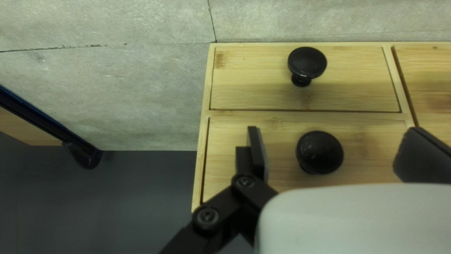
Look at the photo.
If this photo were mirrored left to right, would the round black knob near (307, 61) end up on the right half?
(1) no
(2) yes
1
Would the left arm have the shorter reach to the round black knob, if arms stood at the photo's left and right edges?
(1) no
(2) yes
1
